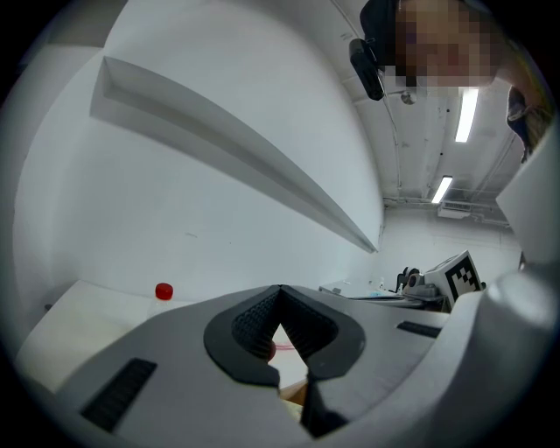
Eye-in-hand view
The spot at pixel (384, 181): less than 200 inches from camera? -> Yep.
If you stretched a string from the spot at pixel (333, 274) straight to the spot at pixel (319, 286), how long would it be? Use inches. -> Approximately 12.1 inches.
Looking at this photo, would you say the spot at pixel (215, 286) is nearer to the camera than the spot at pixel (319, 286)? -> Yep.
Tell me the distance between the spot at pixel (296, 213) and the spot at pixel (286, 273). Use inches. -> Approximately 16.1 inches.
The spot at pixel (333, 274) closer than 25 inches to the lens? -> Nope.
